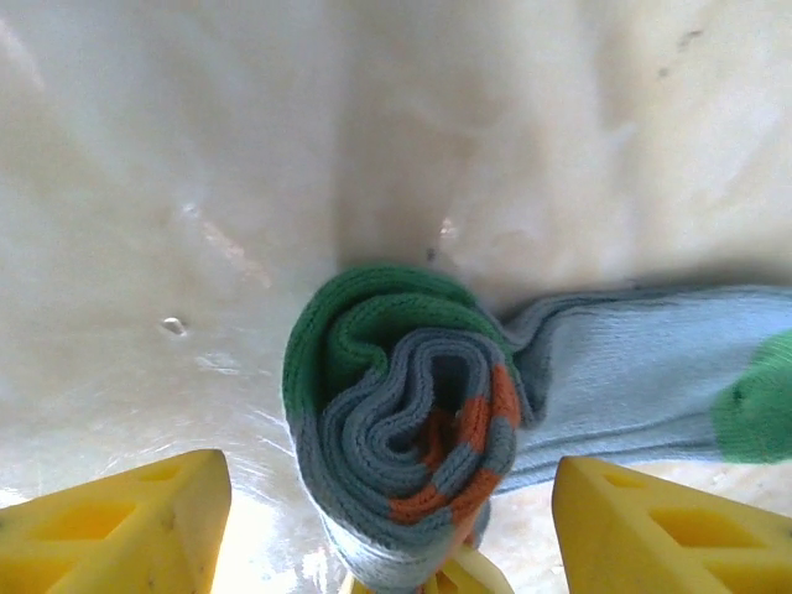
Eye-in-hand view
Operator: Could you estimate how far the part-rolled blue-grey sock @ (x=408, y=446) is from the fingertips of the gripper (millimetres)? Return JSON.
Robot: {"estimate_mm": 9}
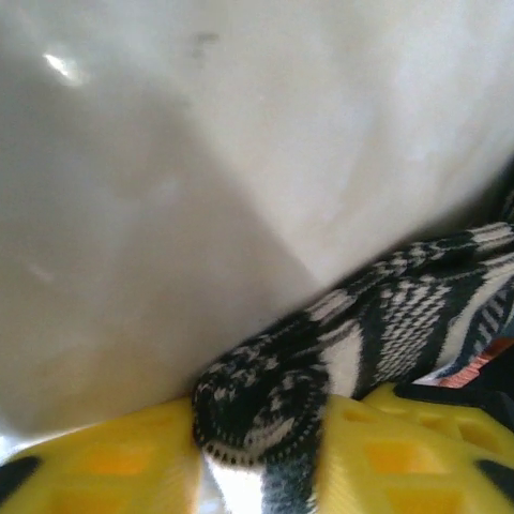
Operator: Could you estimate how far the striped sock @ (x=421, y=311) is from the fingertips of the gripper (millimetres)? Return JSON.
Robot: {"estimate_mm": 47}
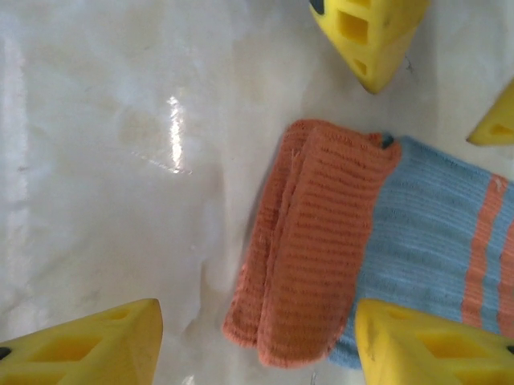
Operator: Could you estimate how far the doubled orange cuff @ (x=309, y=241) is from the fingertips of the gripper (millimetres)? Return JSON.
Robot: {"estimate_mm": 28}
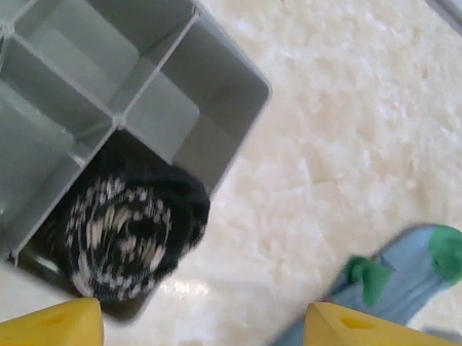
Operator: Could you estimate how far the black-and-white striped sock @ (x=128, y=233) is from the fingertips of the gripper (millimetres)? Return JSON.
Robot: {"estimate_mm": 93}
